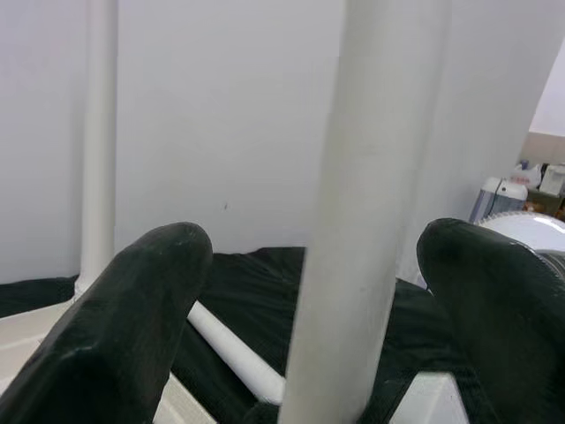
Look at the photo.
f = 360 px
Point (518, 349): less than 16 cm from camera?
yes

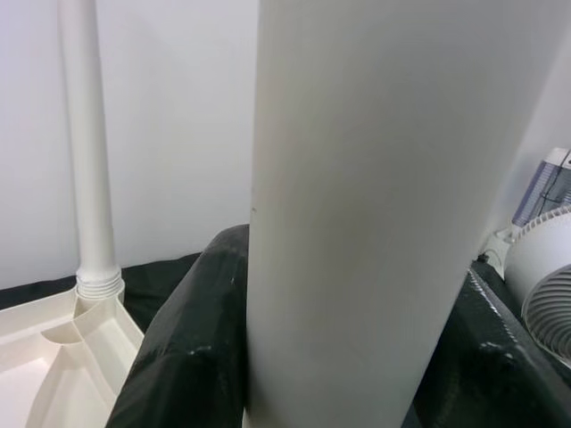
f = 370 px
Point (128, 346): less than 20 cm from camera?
no

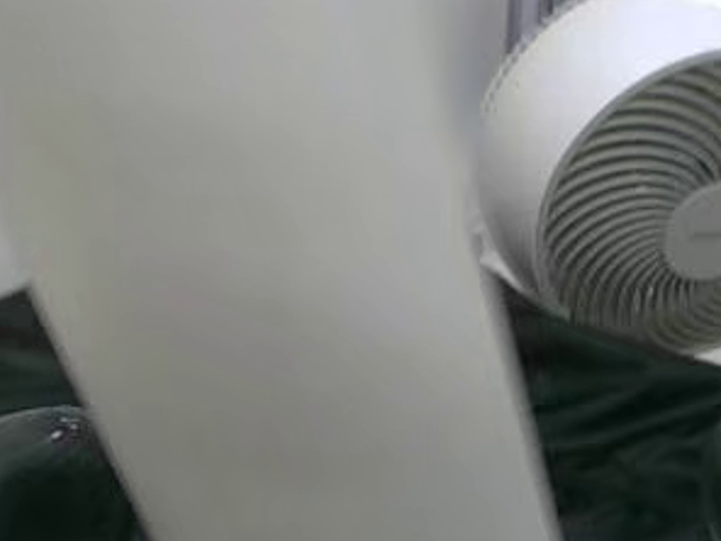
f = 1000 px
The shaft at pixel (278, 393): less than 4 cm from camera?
no

